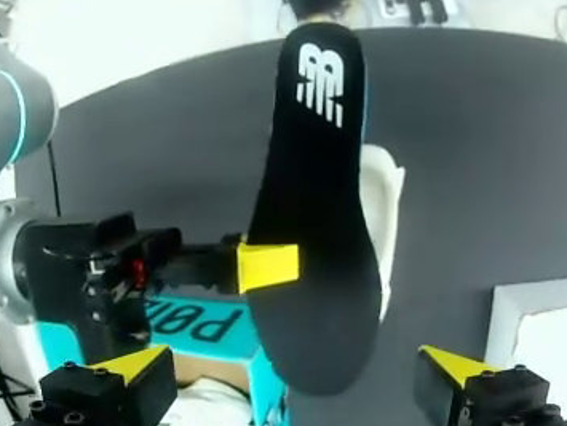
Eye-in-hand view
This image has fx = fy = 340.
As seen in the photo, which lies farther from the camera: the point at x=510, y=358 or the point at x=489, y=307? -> Farther: the point at x=489, y=307
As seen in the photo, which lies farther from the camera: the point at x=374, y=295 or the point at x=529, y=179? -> Farther: the point at x=529, y=179
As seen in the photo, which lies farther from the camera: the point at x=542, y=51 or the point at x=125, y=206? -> Farther: the point at x=125, y=206
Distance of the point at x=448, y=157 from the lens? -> The camera is 41.7 centimeters from the point at x=448, y=157.
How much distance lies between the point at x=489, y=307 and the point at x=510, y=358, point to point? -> Estimated: 10.1 centimeters.
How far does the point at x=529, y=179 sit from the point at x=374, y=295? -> roughly 36.3 centimeters
